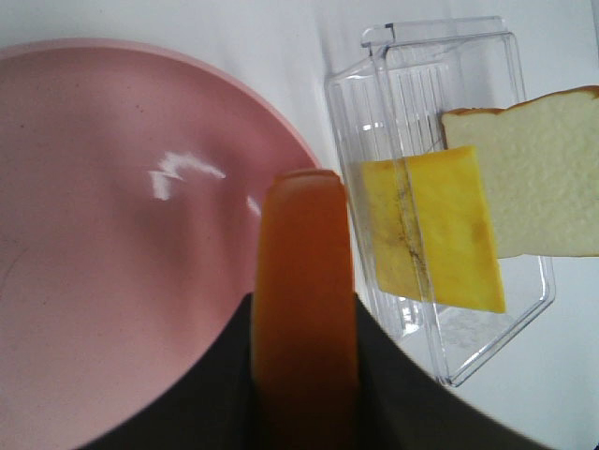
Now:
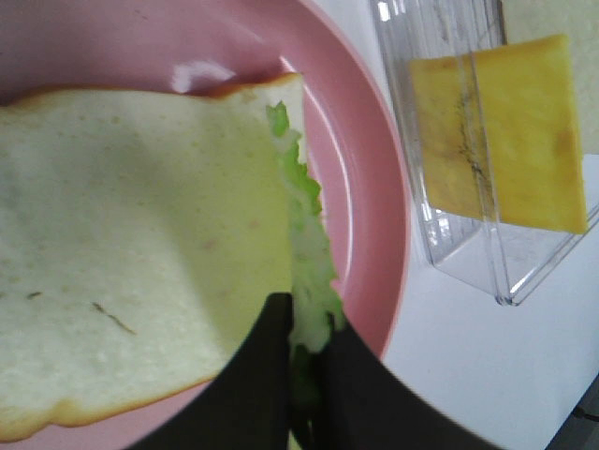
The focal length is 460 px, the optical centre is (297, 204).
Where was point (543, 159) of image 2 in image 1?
[464, 246]
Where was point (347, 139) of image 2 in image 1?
hidden
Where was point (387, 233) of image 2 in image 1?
hidden
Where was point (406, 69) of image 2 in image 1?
[358, 169]
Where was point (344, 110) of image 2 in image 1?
hidden
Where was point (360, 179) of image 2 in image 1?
hidden
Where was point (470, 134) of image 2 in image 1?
[407, 223]
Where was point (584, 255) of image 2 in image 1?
[540, 359]
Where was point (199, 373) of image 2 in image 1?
hidden
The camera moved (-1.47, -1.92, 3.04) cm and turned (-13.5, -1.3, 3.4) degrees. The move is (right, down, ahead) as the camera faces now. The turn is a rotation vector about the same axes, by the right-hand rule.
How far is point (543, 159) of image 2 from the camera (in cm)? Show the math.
Match in image 1: (464, 246)
Lens distortion: small
Without the rotation = (464, 246) rotated by (13.5, 1.3, -3.4) degrees = (476, 126)
Disparity in x = 476 - 543 = -67 px
Pixels from centre = 476 - 297 = 179 px
Depth = (focal length * move right - pixels from centre * move ahead) / disparity = (460 * (-1.47) - 179 * 3.04) / (-67) = (-676.2 - 544.16) / (-67) = -1220.36 / (-67) = 18.2 cm
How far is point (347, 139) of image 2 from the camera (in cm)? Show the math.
Match in image 1: hidden, so can't triangulate
Depth by eye ≈ 20.1 cm
